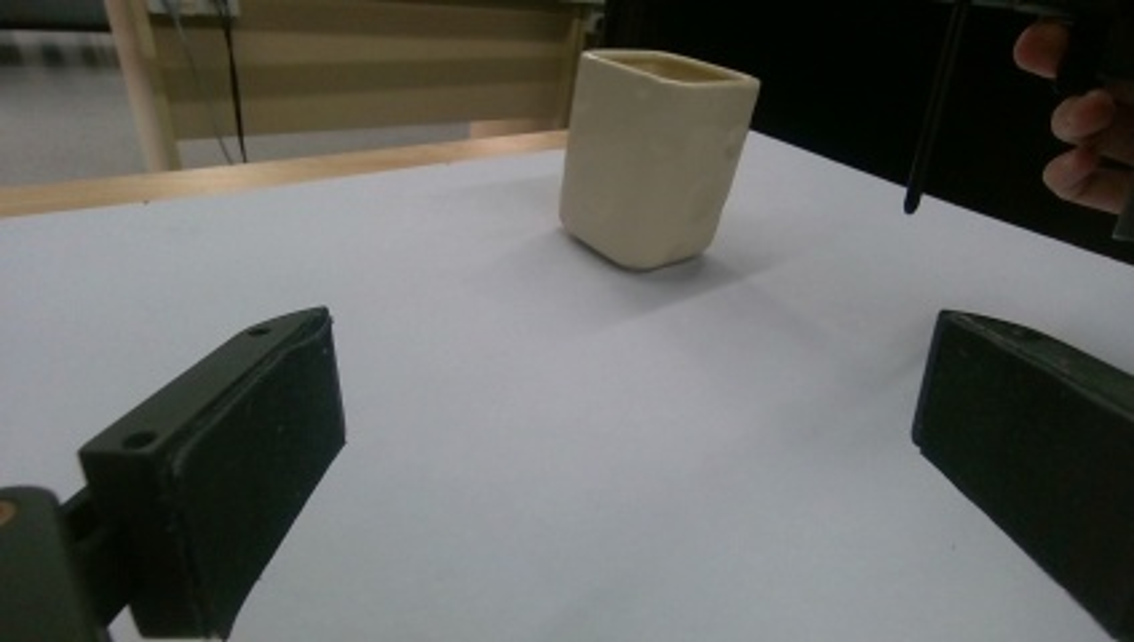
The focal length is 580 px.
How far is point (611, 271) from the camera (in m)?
0.338
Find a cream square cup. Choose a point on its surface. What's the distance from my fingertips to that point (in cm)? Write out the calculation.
Where the fingertips would meet: at (619, 354), depth ≈ 11.2 cm
Cream square cup: at (664, 105), depth ≈ 28.3 cm
Ahead = object depth - fingertip depth = 28.3 - 11.2 = 17.1 cm
Right of the fingertips ≈ 3.8 cm
Down from the fingertips ≈ -11.1 cm
Total distance = √(ahead² + right² + down²) = √(17.1² + 3.8² + (-11.1)²) = 20.7 cm
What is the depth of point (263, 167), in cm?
44.9
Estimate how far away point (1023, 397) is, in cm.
7.5
